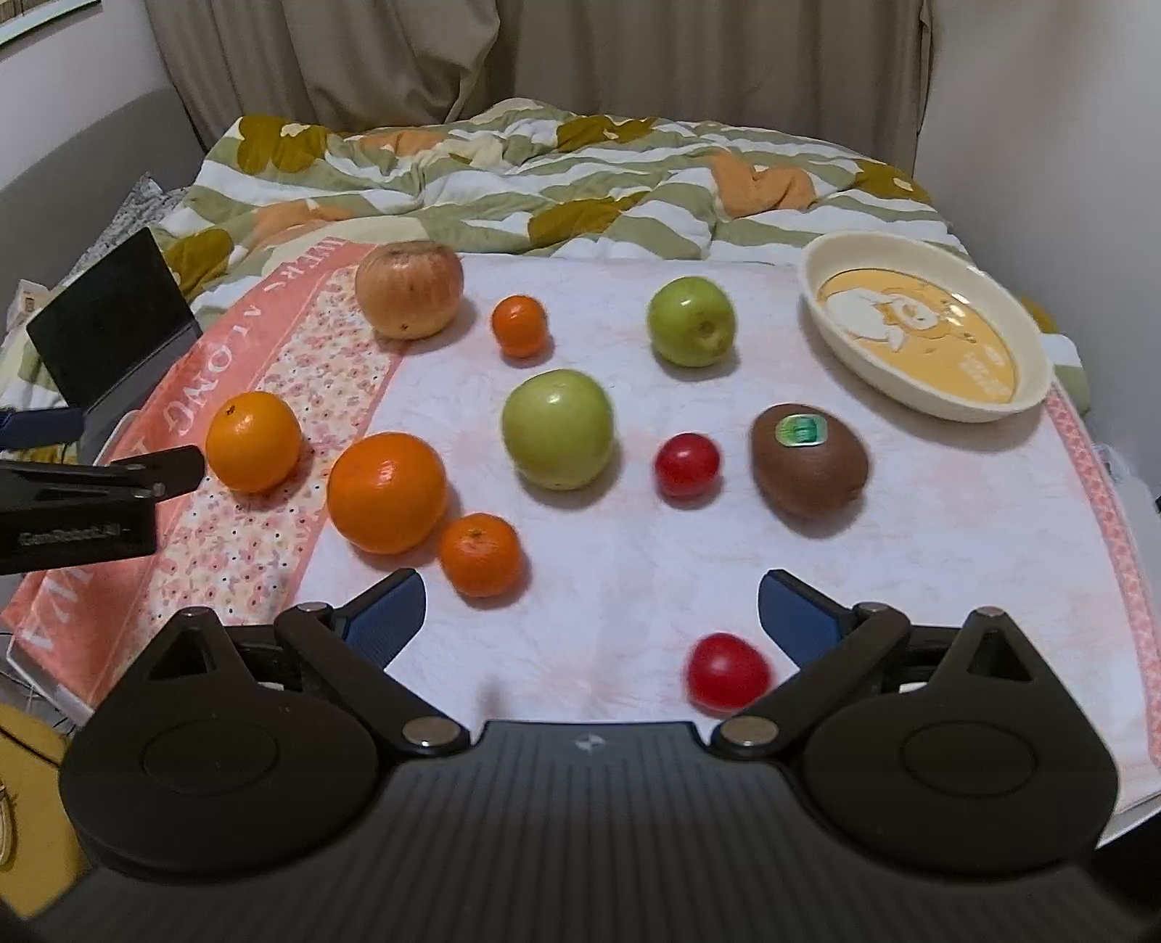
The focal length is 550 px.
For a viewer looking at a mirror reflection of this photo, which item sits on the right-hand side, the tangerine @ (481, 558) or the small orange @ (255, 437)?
The small orange.
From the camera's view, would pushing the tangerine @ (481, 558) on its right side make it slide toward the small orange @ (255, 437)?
Yes.
